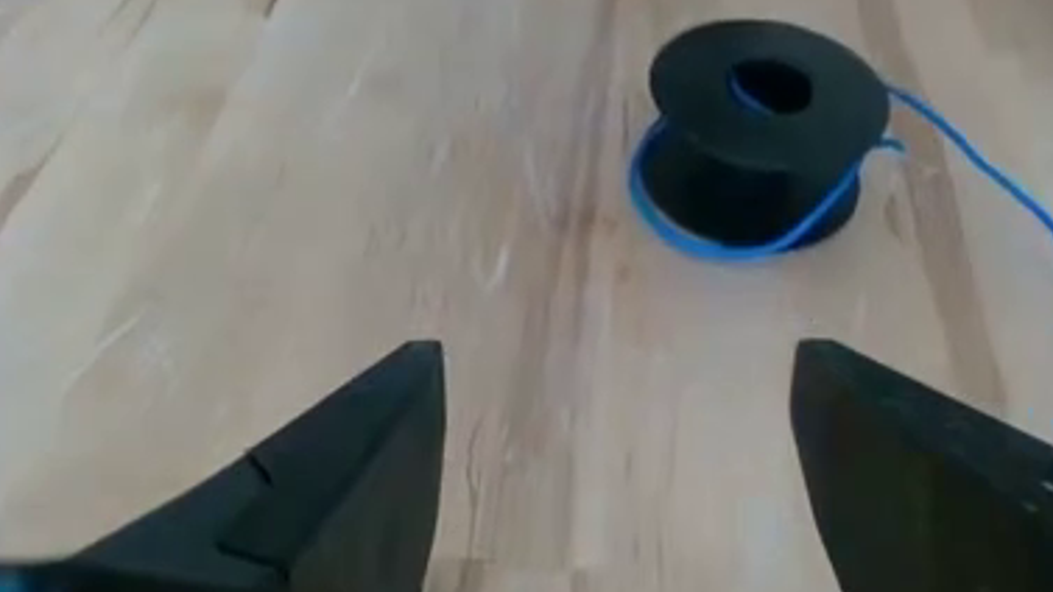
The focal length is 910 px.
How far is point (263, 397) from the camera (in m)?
0.22
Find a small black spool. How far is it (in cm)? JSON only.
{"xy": [769, 96], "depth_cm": 26.6}
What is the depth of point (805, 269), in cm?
25.4
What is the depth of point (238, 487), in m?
0.07
